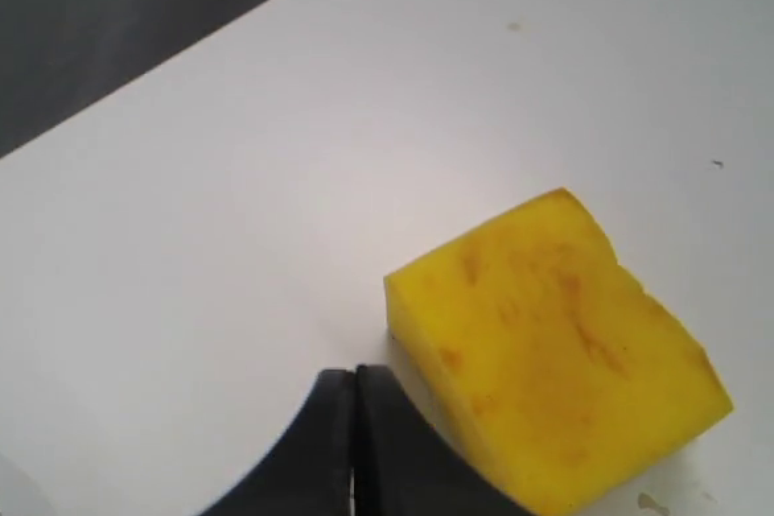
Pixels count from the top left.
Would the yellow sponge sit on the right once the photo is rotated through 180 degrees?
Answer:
no
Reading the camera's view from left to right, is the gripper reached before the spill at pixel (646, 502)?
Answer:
yes
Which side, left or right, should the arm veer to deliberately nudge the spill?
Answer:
right
